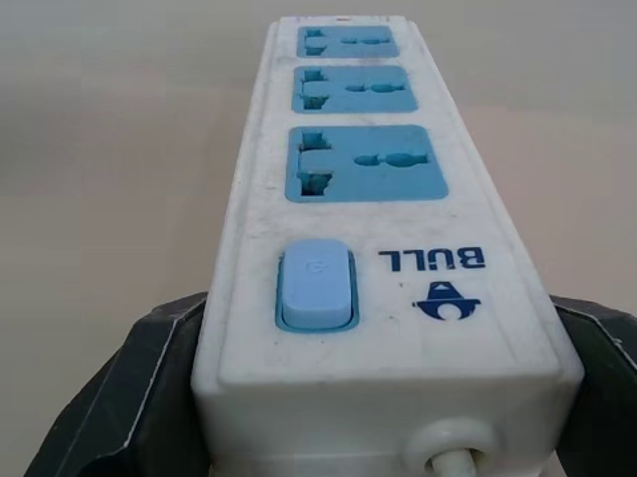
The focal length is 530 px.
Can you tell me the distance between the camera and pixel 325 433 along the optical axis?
0.075 m

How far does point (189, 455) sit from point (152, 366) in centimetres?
1.4

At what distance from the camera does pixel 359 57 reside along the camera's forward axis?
16.2 centimetres

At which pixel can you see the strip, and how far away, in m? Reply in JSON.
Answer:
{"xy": [379, 292], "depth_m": 0.081}

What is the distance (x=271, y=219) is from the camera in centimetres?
9.7

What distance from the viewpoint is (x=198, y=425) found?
7.5 centimetres

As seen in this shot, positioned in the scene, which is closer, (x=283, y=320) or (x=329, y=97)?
(x=283, y=320)

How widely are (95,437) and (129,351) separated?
0.043ft

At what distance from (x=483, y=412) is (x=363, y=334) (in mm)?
20

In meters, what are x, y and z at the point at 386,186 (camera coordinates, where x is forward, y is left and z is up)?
(0.105, -0.014, 0.010)

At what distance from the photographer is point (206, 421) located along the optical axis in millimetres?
73

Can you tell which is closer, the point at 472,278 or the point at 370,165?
the point at 472,278

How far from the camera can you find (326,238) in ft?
0.300

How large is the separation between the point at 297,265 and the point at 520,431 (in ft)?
0.136

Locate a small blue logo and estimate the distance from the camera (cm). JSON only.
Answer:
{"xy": [446, 300], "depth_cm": 7.9}

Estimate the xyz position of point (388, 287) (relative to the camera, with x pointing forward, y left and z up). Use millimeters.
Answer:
(81, -11, -8)

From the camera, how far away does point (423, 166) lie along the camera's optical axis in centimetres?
11.1

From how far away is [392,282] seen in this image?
8.2 cm
